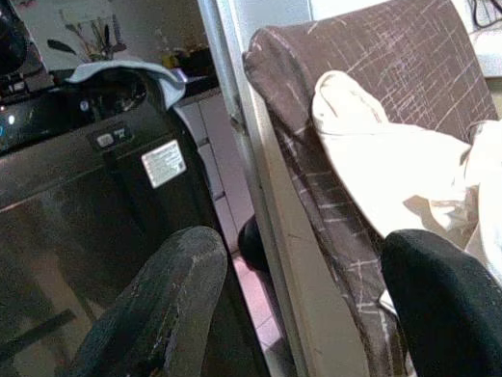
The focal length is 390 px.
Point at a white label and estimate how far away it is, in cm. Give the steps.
Pixel: (162, 162)
Edge pixels: (156, 148), (172, 179)
Size in pixels = sqrt((172 - 156)^2 + (179 - 148)^2) = 35 px
Real size ≈ 4.7 cm
Depth = focal length * real size / size in pixels = 390 * 4.7 / 35 = 52.4 cm
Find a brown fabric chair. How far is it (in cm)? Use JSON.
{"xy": [366, 81], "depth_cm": 38.2}
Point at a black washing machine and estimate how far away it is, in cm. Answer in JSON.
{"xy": [78, 225], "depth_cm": 46.0}
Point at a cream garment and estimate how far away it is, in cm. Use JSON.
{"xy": [395, 167], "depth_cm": 33.4}
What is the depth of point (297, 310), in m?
0.75
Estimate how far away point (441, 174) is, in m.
0.34
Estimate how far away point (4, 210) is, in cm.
40.6
